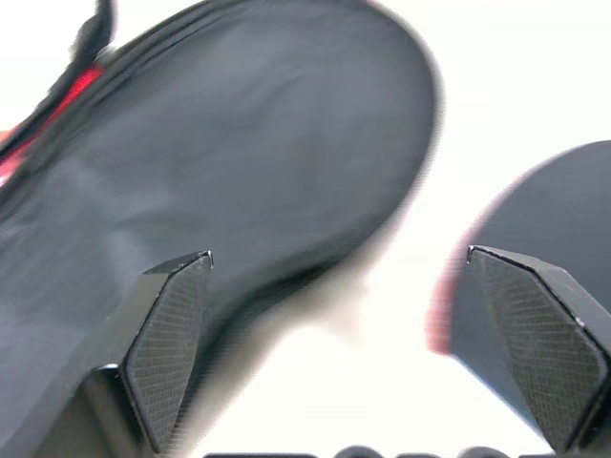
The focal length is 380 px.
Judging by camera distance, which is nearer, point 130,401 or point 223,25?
point 130,401

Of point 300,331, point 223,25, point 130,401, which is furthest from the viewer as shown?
point 223,25

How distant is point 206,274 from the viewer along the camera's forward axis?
0.103 m

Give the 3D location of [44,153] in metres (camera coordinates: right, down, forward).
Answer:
(-0.141, -0.042, 0.204)

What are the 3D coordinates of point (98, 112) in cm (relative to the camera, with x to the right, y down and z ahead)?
(-11.6, -6.7, 21.4)

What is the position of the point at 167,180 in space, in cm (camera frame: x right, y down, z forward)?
(-6.9, -2.5, 19.3)

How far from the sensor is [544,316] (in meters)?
0.073

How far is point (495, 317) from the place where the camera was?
0.310 feet

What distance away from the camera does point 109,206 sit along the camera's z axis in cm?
18.9

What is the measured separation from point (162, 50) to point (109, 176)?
3.63 inches

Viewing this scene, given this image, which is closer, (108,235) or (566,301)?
(566,301)

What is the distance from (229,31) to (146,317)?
22.1 cm

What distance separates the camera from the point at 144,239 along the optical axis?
18.0 cm

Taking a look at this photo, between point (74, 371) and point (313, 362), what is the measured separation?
0.113 metres

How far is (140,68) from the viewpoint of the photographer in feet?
0.743

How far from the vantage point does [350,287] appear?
0.174 metres

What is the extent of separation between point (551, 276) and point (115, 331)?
0.280 ft

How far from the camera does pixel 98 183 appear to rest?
195 millimetres

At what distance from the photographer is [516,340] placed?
0.084 m

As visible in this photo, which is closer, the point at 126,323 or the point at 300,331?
the point at 126,323

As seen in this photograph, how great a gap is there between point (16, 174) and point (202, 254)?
162 millimetres

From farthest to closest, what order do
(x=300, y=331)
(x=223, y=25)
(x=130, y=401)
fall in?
1. (x=223, y=25)
2. (x=300, y=331)
3. (x=130, y=401)

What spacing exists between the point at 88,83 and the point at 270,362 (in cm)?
19.3
